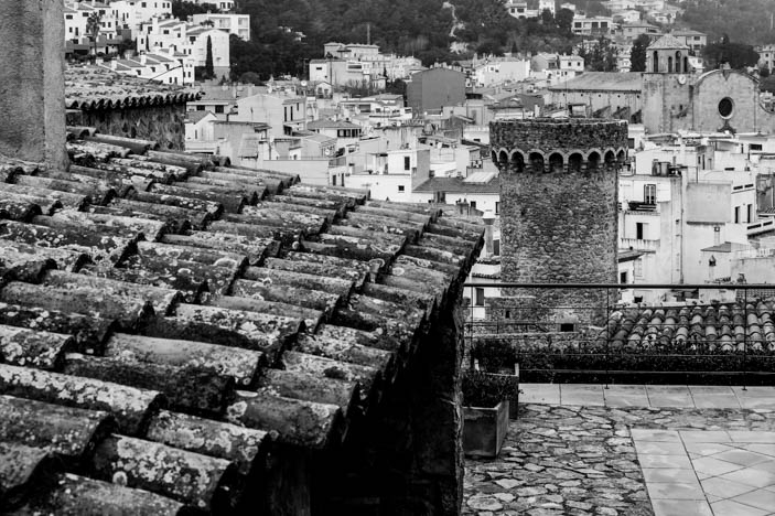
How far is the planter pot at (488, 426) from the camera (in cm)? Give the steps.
Opposite edges: (485, 407), (485, 458)
Physical size ≈ 31.6 cm
Apparent size = 458 − 407 = 51 px
Focal length ≈ 1270 px
Depth = focal length × physical size / apparent size = 1270 × 31.6 / 51 = 786.9 cm
